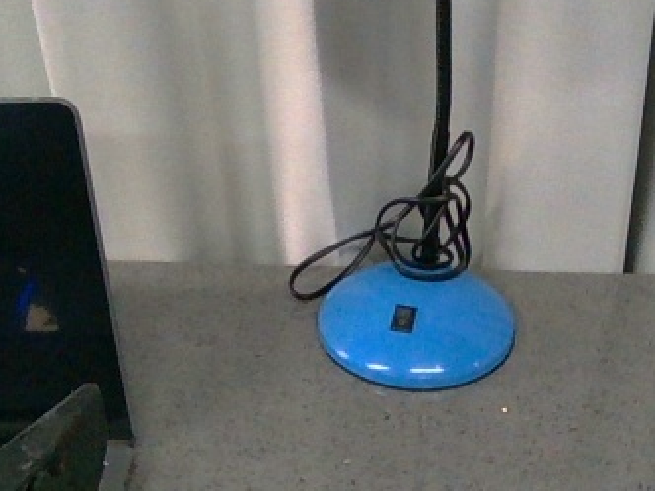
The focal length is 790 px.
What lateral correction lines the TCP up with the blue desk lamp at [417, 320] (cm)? 3.6 centimetres to the right, approximately.
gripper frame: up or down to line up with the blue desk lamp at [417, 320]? It's down.
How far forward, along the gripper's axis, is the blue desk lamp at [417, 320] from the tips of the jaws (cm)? Roughly 35.0 centimetres ahead of the tips.
